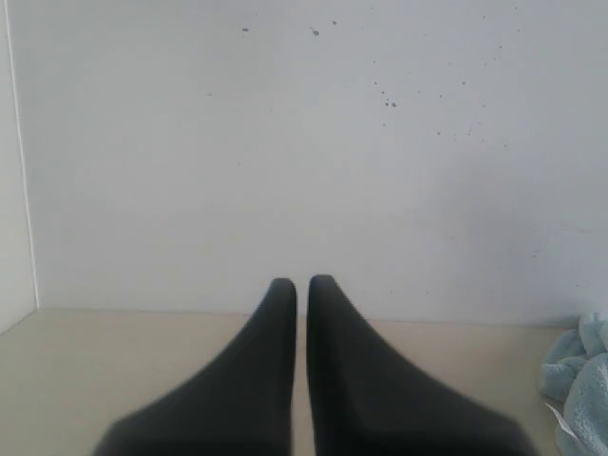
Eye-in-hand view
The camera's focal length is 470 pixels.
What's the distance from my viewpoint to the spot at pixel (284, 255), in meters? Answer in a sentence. Looking through the camera, the spot at pixel (284, 255) is about 0.716 meters away.
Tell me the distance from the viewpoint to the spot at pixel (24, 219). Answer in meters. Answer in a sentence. Relative to the camera, the spot at pixel (24, 219) sits at a depth of 0.721 meters.
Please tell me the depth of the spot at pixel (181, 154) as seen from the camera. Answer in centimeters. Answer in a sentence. The z-distance from the camera to the spot at pixel (181, 154) is 68.5 centimeters.
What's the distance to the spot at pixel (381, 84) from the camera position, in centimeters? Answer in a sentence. From the viewpoint of this photo, the spot at pixel (381, 84) is 64.2 centimeters away.
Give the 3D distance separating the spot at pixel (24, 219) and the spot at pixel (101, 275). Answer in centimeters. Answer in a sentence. The spot at pixel (24, 219) and the spot at pixel (101, 275) are 14.0 centimeters apart.
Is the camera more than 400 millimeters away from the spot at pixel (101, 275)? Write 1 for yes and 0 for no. 1
